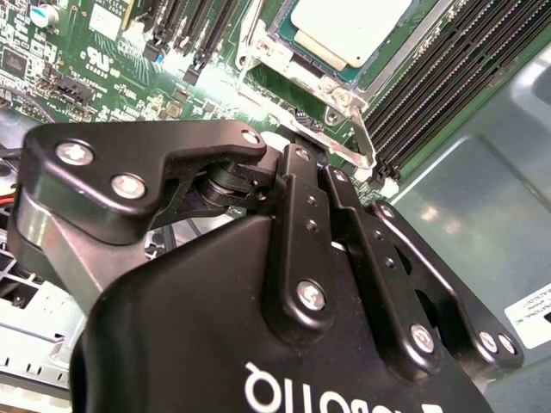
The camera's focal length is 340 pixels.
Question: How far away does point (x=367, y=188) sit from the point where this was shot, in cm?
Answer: It's roughly 21.9 cm from the lens.

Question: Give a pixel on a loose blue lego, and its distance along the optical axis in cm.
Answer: The camera can't see the loose blue lego from here.

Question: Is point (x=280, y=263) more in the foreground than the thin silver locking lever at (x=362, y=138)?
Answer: yep

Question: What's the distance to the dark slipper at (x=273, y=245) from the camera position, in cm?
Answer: I can't answer that: there isn't a dark slipper in the photo.

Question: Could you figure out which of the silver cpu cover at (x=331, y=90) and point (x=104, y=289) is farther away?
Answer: My answer is the silver cpu cover at (x=331, y=90).

